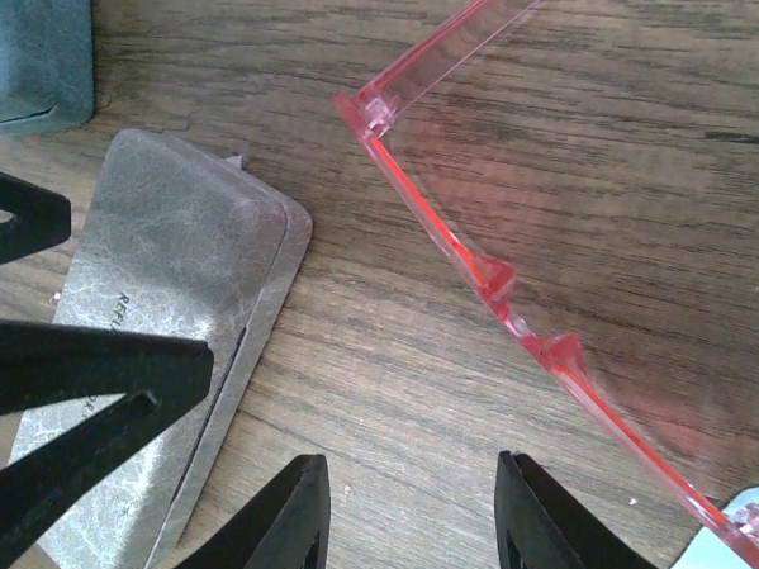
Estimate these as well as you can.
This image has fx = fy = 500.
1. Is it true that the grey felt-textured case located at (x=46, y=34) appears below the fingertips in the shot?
no
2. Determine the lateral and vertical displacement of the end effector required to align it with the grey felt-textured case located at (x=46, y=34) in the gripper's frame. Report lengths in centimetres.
left by 14.0 centimetres / up by 8.5 centimetres
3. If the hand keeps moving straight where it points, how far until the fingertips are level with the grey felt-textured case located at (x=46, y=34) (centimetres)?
14.0 centimetres
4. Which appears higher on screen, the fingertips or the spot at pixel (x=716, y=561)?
the fingertips
